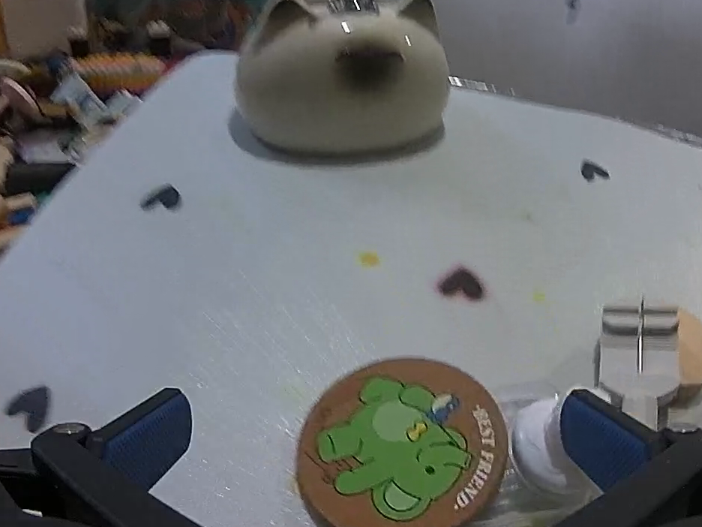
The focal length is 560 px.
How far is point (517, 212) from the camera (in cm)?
40.4
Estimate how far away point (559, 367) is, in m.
0.306
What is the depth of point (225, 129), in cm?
45.1
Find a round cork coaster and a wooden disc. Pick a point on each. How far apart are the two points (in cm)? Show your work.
Round cork coaster: at (404, 445), depth ≈ 24.4 cm
Wooden disc: at (696, 347), depth ≈ 30.2 cm
Offset in the image plane ≈ 18.7 cm
Depth offset = 30.2 - 24.4 = 5.8 cm
Straight-line distance = √(offset in the image plane² + depth offset²) = √(18.7² + 5.8²) = 19.6 cm
